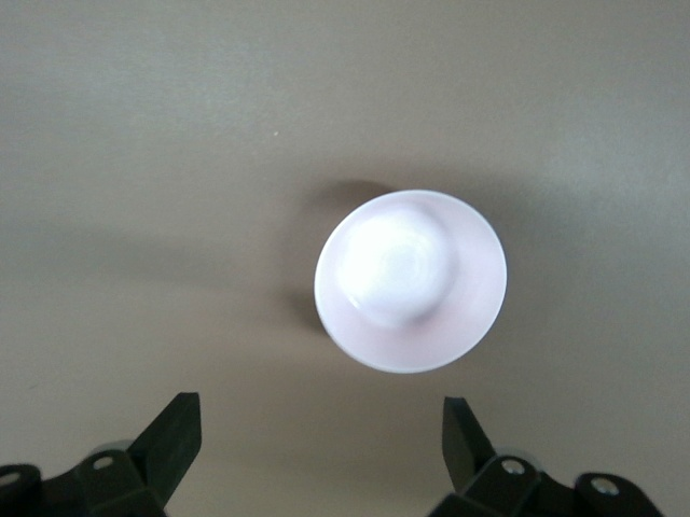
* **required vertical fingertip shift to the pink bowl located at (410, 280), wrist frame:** Up 38 mm.
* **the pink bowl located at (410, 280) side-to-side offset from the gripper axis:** Right 54 mm.
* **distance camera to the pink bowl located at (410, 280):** 298 mm.
